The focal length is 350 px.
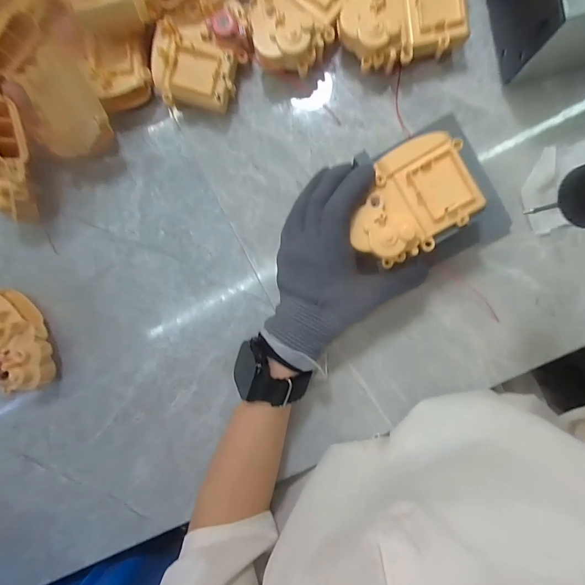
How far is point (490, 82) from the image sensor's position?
296mm

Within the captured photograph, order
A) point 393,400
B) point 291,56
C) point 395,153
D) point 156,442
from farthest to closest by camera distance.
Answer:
point 156,442 → point 393,400 → point 291,56 → point 395,153

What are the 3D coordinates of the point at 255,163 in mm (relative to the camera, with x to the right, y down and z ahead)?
(-34, -121, 323)

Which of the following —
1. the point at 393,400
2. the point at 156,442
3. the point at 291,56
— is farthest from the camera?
the point at 156,442

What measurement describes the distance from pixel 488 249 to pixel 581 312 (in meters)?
0.096

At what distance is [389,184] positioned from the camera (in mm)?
258

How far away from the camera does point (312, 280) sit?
0.272m

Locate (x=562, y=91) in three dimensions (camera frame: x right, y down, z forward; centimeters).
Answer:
(22.6, -16.9, 29.0)

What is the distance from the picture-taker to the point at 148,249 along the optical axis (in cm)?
34.3

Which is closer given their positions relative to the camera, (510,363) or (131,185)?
(510,363)

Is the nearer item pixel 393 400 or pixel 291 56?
pixel 291 56

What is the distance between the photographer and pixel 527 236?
0.297 meters

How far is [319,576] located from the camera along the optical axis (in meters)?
0.215

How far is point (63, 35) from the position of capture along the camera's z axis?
31.0 cm

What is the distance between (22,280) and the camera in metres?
0.373

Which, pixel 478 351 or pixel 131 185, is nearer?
pixel 478 351

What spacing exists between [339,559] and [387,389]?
0.466 feet

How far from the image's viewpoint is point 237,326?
1.110 ft

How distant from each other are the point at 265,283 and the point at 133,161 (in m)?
0.180

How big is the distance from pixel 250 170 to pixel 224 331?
0.157 metres

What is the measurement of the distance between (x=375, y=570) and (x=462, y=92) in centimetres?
36.1

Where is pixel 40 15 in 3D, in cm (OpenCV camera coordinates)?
(-22.4, -24.7, 30.7)

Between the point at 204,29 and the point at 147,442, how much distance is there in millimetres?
393
